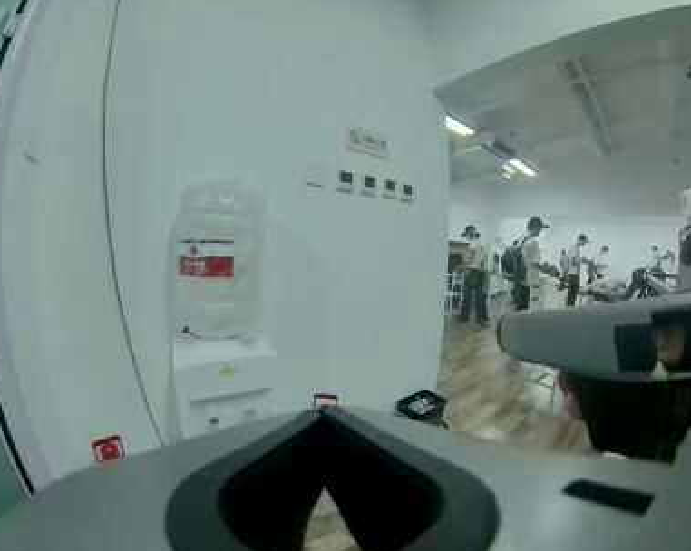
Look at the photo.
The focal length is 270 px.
Operator: Depth to point (378, 341), please. Give it in cm. A rough figure will do. Return JSON.
Robot: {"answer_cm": 139}
Operator: Depth to point (240, 93), please. Give it in cm. A rough figure will do. Return JSON.
Robot: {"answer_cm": 87}
Operator: Depth to point (89, 443), please. Give it in cm. A rough figure will do. Return JSON.
Robot: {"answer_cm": 64}
